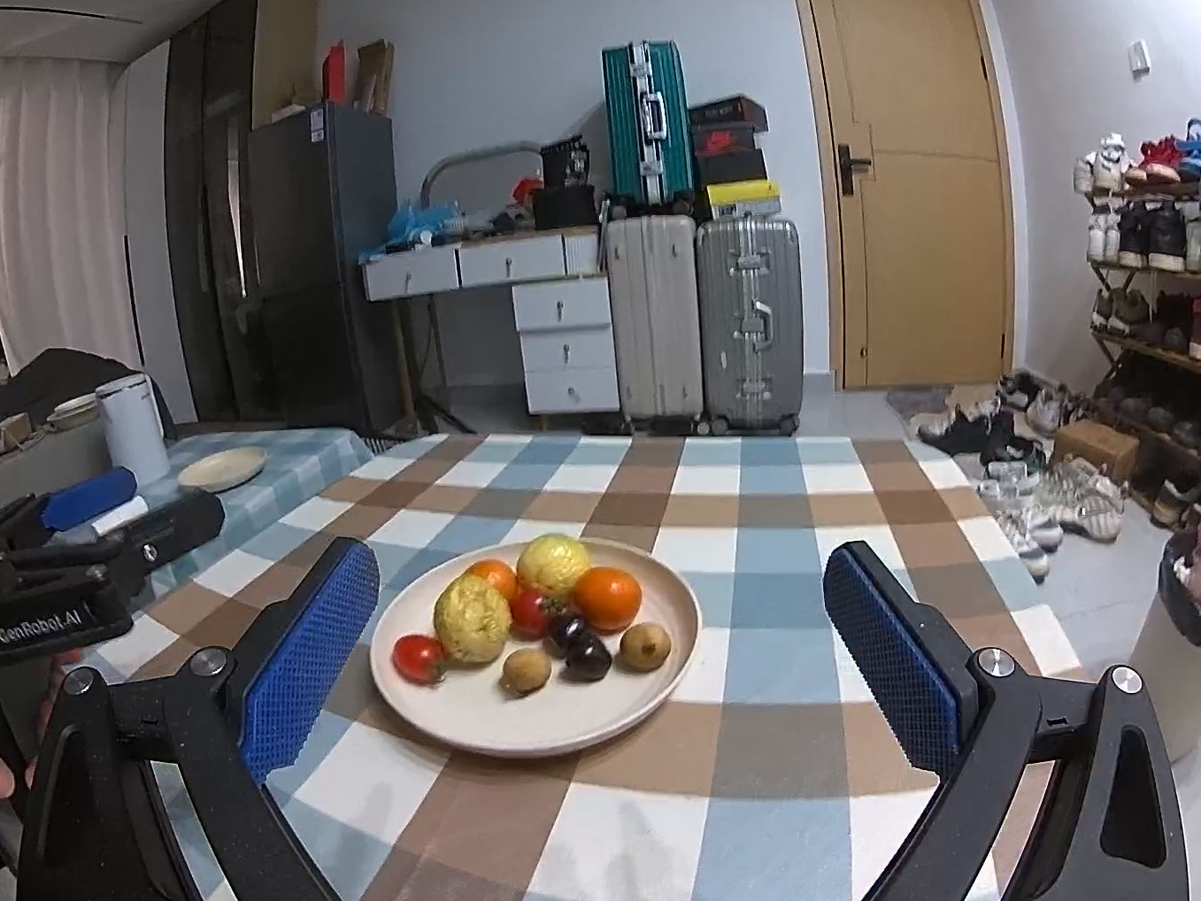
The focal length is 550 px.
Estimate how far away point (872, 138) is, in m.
2.286
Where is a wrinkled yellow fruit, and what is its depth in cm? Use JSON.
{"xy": [554, 560], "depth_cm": 35.2}
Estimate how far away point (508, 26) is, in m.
2.415
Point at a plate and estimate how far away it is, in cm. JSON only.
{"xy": [229, 469], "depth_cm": 89.0}
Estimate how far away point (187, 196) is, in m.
2.321
